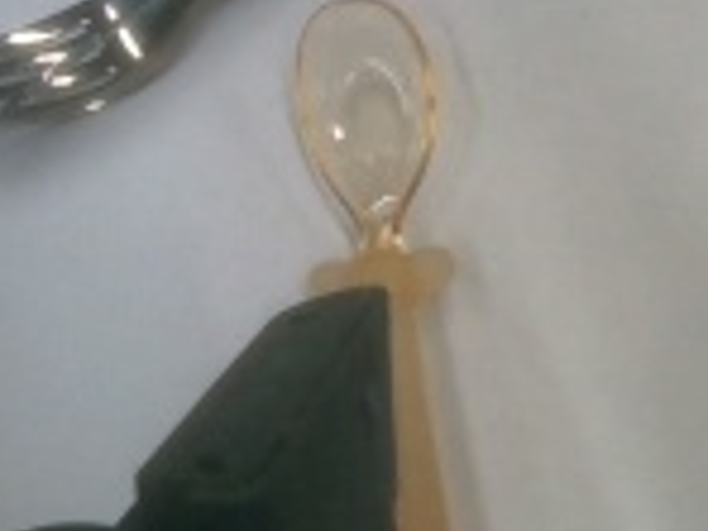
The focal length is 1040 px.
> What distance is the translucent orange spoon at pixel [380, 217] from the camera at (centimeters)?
20.7 centimeters
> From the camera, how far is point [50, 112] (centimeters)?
22.8 centimeters
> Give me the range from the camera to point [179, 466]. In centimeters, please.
7.6 centimeters
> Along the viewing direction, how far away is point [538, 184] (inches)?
8.2 inches
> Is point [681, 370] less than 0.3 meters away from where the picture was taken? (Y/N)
Y
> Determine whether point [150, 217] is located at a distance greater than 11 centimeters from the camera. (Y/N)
Y
